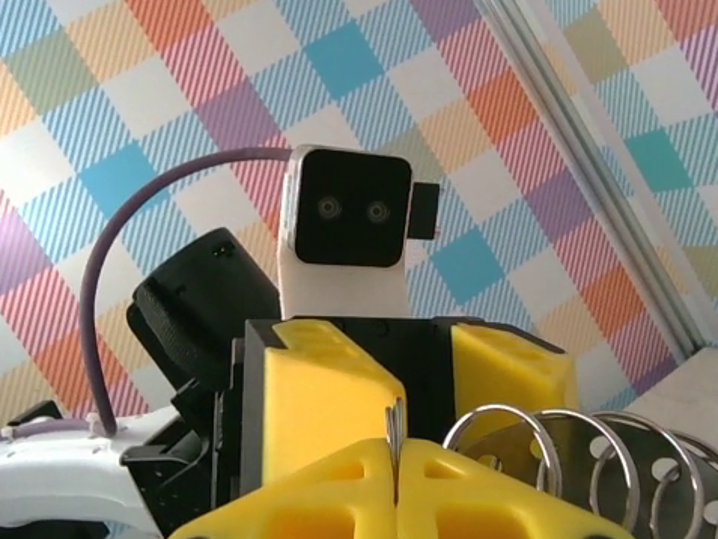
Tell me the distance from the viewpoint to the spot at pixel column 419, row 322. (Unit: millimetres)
approx. 212 millimetres
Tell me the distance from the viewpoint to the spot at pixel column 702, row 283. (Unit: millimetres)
approx. 828 millimetres
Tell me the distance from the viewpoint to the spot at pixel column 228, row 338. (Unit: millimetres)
approx. 265 millimetres
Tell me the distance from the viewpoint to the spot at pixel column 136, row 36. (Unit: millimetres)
approx. 797 millimetres
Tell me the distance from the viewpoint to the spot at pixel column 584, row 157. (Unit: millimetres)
approx. 873 millimetres
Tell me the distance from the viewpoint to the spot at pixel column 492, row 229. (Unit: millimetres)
approx. 877 millimetres
